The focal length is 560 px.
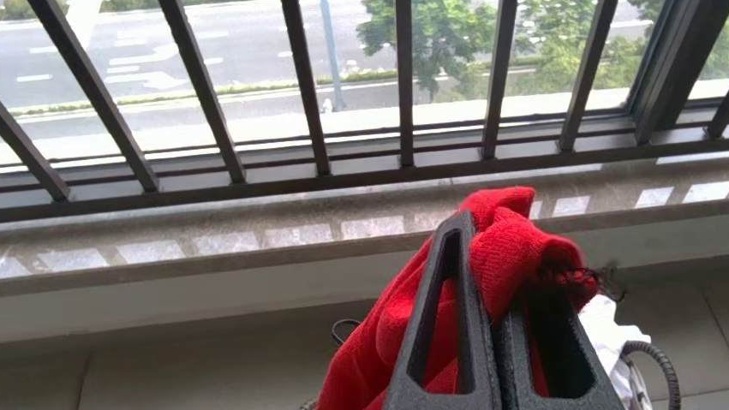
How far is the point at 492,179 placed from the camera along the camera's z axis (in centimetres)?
90.7

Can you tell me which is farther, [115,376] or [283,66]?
[115,376]

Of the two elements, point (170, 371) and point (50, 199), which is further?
point (170, 371)

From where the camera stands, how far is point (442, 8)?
2.317 feet

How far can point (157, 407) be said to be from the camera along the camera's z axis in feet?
3.300

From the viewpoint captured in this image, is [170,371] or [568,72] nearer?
[568,72]

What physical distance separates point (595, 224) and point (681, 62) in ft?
0.889

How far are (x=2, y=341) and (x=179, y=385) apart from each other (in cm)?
30.6

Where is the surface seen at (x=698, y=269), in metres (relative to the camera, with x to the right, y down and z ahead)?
(0.673, 0.127, 1.038)

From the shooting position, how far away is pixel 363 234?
864mm

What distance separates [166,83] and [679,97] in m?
0.757

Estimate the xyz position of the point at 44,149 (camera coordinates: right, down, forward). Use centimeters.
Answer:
(-45.9, -7.7, 87.4)

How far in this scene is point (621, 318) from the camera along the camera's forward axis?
3.370ft

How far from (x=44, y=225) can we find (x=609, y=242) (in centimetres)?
92.5

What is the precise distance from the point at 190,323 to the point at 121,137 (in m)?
0.390

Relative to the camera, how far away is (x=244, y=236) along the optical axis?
879 mm

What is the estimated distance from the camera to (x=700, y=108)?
897 mm

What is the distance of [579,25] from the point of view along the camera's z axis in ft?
2.451

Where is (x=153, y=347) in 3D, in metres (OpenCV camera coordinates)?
(-0.393, 0.271, 1.081)

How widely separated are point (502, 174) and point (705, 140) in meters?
0.340

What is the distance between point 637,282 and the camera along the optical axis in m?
1.056
